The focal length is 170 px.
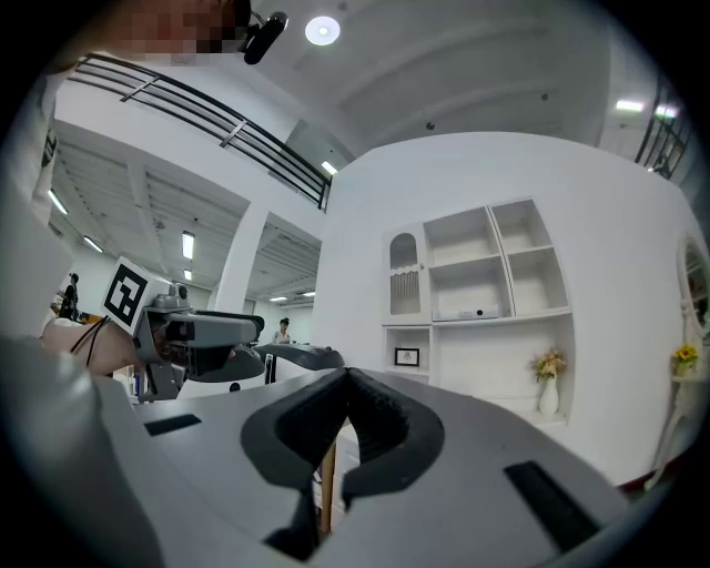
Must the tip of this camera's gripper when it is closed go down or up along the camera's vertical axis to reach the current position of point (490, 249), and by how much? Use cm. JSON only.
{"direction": "up", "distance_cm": 27.8}

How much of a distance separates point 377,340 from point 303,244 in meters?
1.923

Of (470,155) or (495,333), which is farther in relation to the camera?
(470,155)

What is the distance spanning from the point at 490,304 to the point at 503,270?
0.259 metres

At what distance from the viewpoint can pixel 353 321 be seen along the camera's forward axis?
4.722 feet

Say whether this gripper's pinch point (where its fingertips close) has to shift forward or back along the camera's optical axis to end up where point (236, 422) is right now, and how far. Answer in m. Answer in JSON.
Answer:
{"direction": "back", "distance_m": 0.064}

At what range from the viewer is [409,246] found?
1066 millimetres

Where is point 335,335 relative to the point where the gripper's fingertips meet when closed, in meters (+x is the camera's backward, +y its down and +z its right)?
(-1.415, 0.423, -0.160)

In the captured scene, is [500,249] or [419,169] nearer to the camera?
[500,249]

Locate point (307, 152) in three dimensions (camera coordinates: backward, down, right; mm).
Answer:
(-2987, -2842, -979)

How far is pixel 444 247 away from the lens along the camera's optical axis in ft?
3.635

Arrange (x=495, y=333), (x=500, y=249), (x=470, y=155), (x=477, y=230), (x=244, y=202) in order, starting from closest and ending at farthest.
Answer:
1. (x=500, y=249)
2. (x=495, y=333)
3. (x=477, y=230)
4. (x=470, y=155)
5. (x=244, y=202)

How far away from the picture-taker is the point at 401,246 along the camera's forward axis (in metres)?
1.106

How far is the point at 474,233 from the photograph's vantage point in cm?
99.0

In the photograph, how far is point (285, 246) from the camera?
2.589 m

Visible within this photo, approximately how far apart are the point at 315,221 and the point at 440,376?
209.8 centimetres

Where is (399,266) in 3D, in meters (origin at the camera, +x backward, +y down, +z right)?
(-1.061, -0.116, 0.301)

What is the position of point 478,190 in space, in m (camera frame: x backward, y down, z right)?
(-1.024, -0.737, 0.975)

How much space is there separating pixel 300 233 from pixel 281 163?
3.695ft

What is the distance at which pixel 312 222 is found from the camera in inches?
79.86

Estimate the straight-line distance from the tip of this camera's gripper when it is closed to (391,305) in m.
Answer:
0.908

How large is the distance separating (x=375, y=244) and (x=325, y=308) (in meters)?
0.818

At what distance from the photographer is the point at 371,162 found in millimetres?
2017

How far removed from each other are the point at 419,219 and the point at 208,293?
21.596ft

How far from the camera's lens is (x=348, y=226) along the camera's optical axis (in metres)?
1.850

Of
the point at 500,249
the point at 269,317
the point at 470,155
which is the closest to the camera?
the point at 500,249

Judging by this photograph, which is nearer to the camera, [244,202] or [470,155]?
[470,155]
